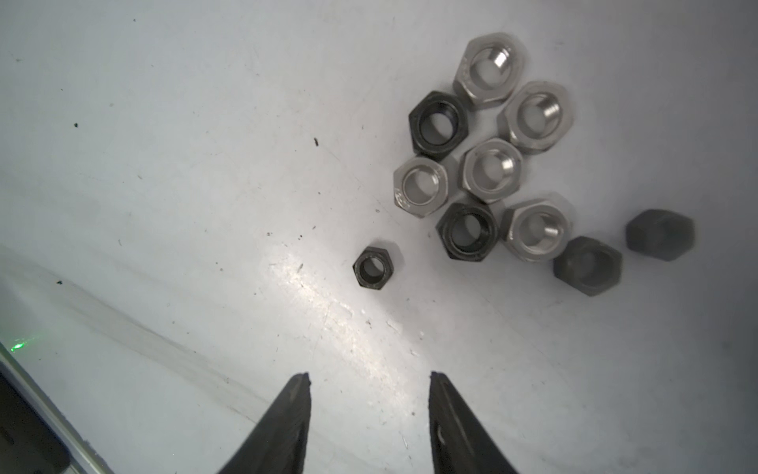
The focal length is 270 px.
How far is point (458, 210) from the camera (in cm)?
11.5
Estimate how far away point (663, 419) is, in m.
0.123
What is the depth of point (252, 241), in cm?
14.4
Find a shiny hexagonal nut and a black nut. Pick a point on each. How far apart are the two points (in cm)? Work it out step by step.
Shiny hexagonal nut: pixel (493, 60), depth: about 11.5 cm
Black nut: pixel (661, 231), depth: about 10.7 cm
Gap in the image plane: about 9.5 cm
Depth gap = 11.5 - 10.7 = 0.8 cm
Straight-line distance = sqrt(gap in the image plane^2 + depth gap^2) = sqrt(9.5^2 + 0.8^2) = 9.5 cm
